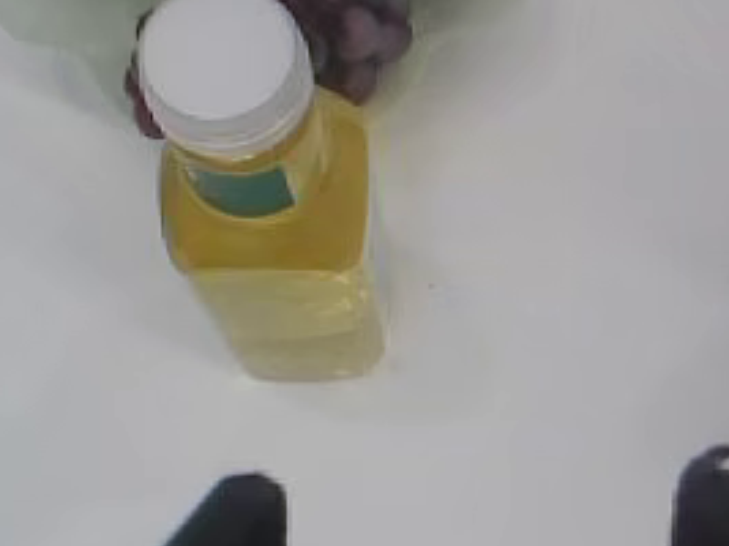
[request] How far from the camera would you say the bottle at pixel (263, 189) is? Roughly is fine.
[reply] Around 353 mm.
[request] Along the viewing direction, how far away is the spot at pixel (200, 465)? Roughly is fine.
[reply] 494 mm or so.
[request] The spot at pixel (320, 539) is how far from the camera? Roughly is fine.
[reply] About 481 mm from the camera.
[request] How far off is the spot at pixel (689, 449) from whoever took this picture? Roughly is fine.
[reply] 479 mm from the camera.
